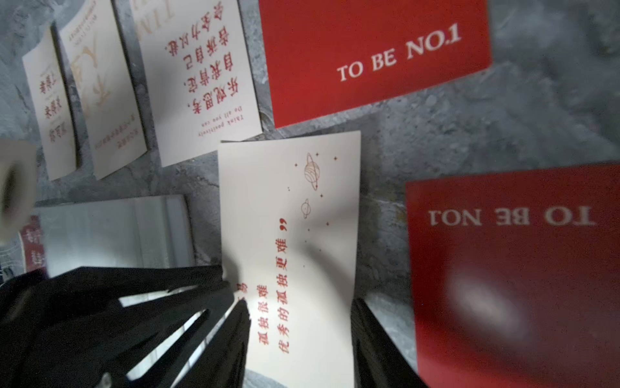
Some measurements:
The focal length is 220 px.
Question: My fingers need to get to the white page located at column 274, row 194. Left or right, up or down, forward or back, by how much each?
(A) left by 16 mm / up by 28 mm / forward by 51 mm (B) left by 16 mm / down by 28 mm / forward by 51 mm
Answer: A

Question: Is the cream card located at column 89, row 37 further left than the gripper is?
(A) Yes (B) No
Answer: A

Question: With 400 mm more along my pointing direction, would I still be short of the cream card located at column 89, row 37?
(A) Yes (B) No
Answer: B

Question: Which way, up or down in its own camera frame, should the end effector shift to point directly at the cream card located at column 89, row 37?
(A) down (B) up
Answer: B

